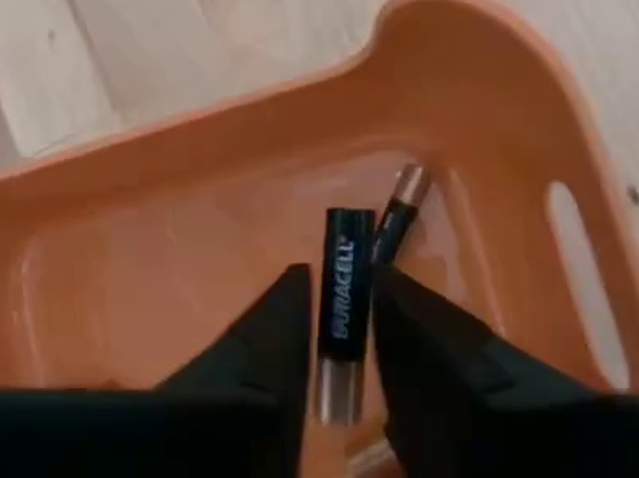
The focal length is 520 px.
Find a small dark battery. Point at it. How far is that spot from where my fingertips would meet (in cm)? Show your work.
Where the fingertips would meet: at (346, 280), depth ≈ 10.9 cm
Small dark battery: at (350, 222), depth ≈ 10.3 cm
Ahead = object depth - fingertip depth = 10.3 - 10.9 = -0.6 cm
Right of the fingertips ≈ 0.0 cm
Down from the fingertips ≈ -1.3 cm
Distance = sqrt(ahead^2 + right^2 + down^2) = sqrt((-0.6)^2 + 0.0^2 + (-1.3)^2) = 1.4 cm
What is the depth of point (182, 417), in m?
0.04
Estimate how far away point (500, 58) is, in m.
0.11
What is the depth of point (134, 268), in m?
0.20
